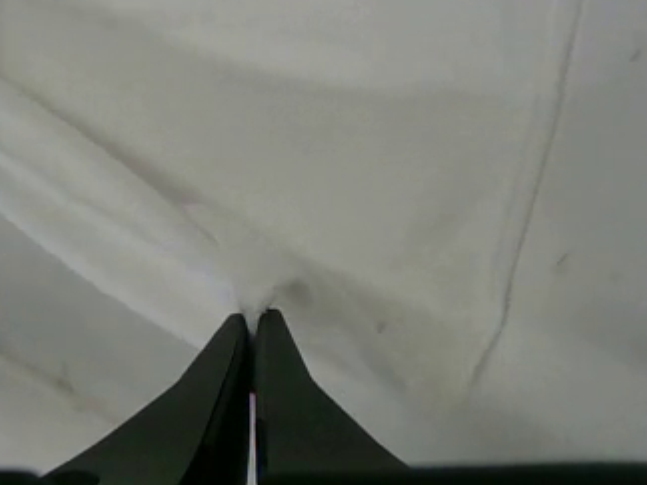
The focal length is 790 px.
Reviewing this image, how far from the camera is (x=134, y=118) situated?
33.8cm

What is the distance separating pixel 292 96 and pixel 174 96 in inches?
2.49

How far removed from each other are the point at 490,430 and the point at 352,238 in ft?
0.25

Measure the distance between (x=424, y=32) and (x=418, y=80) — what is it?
0.01 metres

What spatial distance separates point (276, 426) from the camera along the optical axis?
0.09 meters

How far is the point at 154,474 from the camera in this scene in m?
0.08

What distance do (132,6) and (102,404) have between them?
0.584 ft

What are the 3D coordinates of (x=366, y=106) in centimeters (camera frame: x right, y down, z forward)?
(1.4, -4.6, 26.6)

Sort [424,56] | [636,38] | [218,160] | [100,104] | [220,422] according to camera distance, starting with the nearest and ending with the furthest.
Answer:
[220,422], [636,38], [424,56], [218,160], [100,104]

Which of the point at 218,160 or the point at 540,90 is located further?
the point at 218,160

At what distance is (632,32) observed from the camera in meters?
0.21

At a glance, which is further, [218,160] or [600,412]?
[218,160]

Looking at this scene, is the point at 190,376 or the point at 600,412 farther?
the point at 600,412

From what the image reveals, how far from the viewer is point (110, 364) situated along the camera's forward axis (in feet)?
1.15

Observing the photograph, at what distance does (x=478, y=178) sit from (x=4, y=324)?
276 mm

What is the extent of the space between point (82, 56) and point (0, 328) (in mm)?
151

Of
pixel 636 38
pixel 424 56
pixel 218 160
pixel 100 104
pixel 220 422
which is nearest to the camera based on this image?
pixel 220 422

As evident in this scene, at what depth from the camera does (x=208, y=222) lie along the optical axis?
311 millimetres

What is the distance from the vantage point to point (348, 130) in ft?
0.89

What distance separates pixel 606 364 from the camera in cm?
22.0

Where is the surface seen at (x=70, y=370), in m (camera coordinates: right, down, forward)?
(-0.120, 0.061, 0.368)

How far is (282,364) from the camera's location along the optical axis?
4.54 inches

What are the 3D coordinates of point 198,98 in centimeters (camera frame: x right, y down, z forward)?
(-5.1, -5.8, 31.4)
